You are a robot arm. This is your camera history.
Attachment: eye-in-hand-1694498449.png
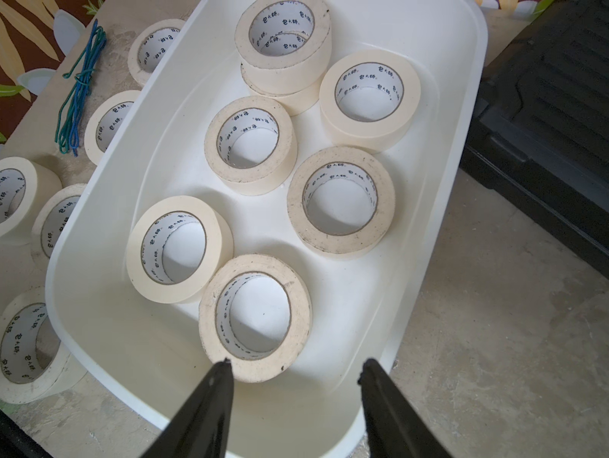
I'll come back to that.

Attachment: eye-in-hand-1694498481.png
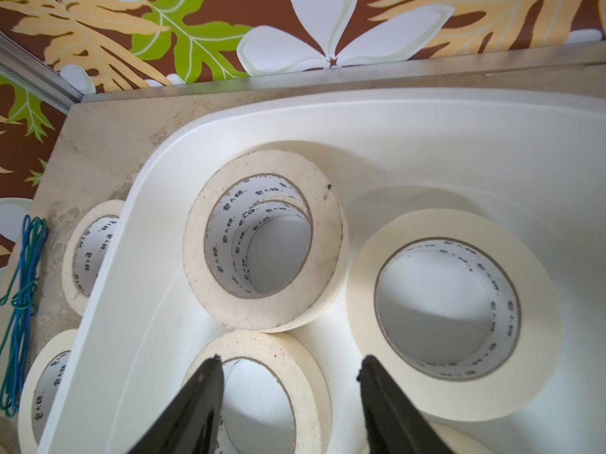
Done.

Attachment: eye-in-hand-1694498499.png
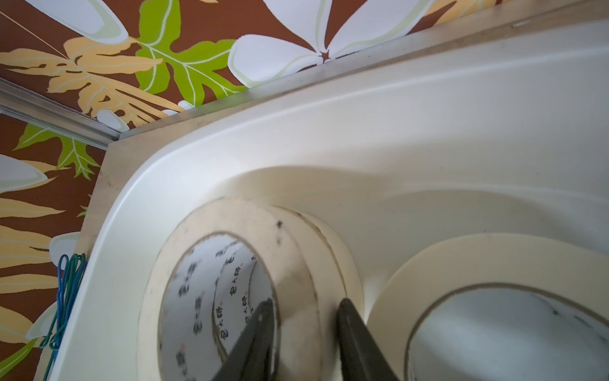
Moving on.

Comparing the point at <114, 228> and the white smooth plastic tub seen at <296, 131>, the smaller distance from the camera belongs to the white smooth plastic tub seen at <296, 131>.
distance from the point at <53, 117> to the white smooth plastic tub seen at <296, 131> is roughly 0.51 m
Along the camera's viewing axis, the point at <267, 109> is 0.10 m out.
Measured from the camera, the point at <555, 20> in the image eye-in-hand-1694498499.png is 0.15 m away.
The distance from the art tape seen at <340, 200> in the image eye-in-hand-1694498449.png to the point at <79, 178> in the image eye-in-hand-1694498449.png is 0.39 m.
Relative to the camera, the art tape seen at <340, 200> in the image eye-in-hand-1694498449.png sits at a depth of 0.32 m.
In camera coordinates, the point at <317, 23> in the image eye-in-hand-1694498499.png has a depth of 0.20 m.
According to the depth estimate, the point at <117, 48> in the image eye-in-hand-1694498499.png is 0.25 m from the camera.
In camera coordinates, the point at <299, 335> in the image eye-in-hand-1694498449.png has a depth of 0.25 m.
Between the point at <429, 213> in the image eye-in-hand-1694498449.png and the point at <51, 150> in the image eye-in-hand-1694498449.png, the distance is 0.55 m.
